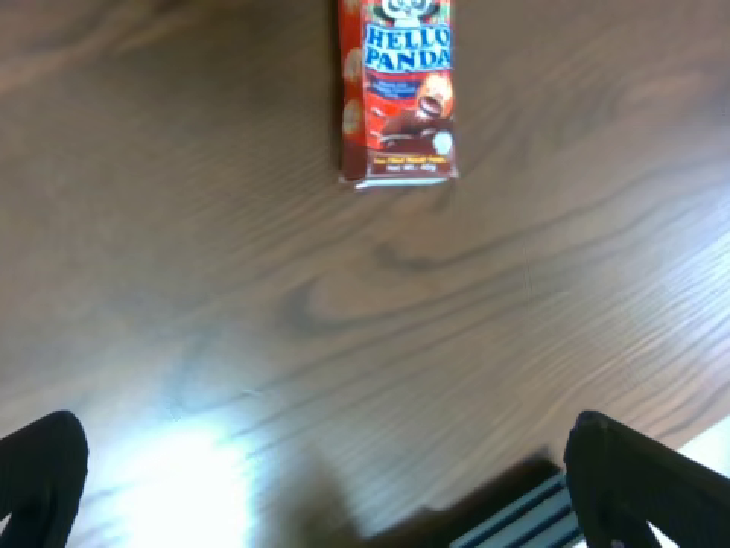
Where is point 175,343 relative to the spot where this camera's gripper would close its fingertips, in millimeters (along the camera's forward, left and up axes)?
(211, 113, -10)

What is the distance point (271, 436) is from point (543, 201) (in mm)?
260

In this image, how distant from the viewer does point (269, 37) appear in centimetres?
31.6

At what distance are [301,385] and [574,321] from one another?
21.5cm

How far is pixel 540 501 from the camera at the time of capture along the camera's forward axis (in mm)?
374

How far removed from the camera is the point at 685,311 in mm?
423

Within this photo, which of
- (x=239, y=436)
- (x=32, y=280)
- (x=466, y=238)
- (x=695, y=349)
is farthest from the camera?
(x=695, y=349)

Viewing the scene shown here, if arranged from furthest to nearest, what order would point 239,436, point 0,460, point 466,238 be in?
1. point 466,238
2. point 239,436
3. point 0,460

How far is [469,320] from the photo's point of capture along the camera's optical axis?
1.200ft

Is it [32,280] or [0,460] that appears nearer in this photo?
[0,460]

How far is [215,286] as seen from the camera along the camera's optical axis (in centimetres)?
31.2

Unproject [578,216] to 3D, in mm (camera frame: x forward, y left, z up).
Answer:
(390, -162, 44)

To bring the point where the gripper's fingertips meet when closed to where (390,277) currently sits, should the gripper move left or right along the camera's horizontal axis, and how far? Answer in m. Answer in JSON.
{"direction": "right", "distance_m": 0.025}

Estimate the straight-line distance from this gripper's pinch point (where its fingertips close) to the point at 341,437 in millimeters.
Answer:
258

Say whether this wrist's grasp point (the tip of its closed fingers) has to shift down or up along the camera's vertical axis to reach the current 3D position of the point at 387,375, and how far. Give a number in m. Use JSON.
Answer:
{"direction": "down", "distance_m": 0.036}

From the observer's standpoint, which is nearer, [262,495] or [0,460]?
[0,460]

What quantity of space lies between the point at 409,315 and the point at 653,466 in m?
0.28

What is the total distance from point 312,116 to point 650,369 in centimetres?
33.2

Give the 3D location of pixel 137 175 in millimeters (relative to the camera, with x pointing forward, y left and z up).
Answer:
(295, 141, 61)

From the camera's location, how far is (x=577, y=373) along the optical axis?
0.40m

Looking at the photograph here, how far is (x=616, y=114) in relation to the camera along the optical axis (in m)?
0.40

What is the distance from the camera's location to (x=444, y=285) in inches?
14.13

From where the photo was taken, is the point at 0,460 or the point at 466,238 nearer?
the point at 0,460

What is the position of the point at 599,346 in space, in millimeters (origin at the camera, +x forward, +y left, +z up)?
(400, -182, -56)

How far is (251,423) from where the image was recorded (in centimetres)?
32.2

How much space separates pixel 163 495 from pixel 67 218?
7.28 inches

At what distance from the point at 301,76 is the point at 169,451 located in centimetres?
25.9
